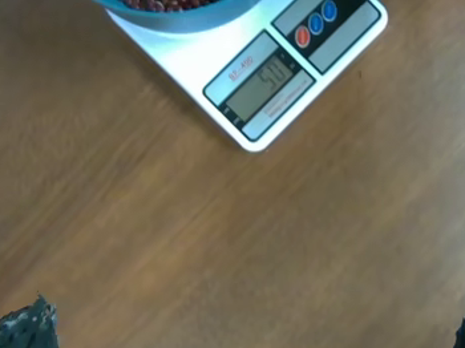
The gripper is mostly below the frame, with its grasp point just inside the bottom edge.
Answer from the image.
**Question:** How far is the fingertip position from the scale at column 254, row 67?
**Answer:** 257 millimetres

